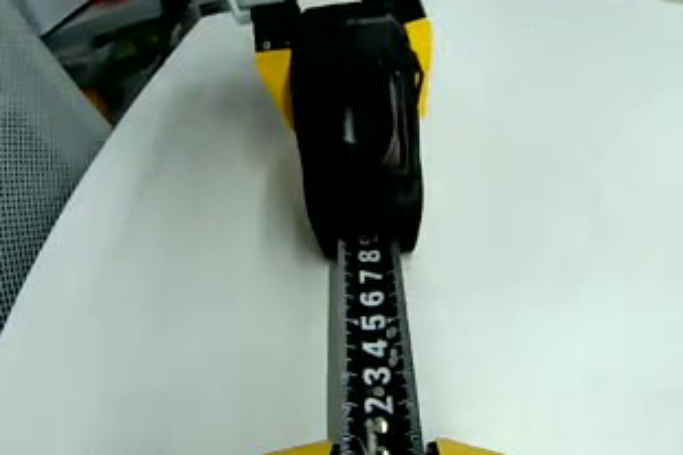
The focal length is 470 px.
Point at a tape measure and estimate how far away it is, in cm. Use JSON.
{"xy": [381, 420], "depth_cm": 11.8}
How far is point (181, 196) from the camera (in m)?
0.221
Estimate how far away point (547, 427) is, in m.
0.129
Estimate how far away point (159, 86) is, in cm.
32.9
